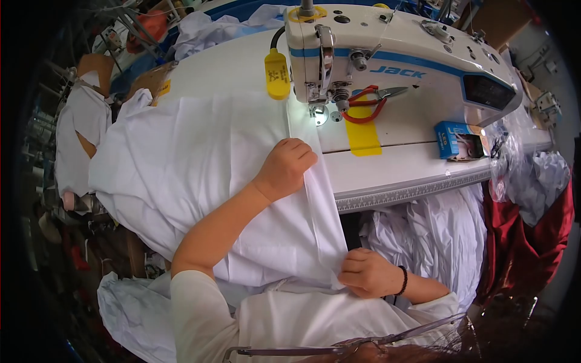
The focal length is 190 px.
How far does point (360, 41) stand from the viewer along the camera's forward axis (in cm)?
14.1

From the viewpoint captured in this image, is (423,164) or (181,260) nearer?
(181,260)

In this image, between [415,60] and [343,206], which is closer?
[415,60]

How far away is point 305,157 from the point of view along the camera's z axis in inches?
11.54

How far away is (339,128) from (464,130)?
30.7cm

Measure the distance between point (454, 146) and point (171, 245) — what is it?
643 mm

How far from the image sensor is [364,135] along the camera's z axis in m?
0.35

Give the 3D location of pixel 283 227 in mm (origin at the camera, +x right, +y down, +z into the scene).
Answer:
(-37, 86, 333)

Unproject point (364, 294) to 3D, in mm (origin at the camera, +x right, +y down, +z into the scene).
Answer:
(97, 184, 246)

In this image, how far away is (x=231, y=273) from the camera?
34.3 centimetres

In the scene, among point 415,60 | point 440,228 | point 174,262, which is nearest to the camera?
point 415,60

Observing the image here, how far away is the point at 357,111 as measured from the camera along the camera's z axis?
1.168 feet

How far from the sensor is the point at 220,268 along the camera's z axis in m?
0.34

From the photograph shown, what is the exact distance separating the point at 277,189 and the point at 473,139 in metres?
0.51

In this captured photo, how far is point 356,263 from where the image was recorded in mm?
262

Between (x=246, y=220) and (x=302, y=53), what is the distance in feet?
0.85

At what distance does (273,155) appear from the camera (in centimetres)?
30.1

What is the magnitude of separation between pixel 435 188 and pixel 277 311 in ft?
1.27

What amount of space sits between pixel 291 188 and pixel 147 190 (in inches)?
12.89

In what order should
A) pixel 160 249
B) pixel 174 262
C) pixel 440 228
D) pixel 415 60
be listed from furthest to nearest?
pixel 440 228, pixel 160 249, pixel 174 262, pixel 415 60

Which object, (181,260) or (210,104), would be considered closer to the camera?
(181,260)

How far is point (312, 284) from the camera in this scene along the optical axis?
0.36 metres

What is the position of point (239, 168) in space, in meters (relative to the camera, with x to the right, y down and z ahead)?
(-0.123, -0.022, 0.342)
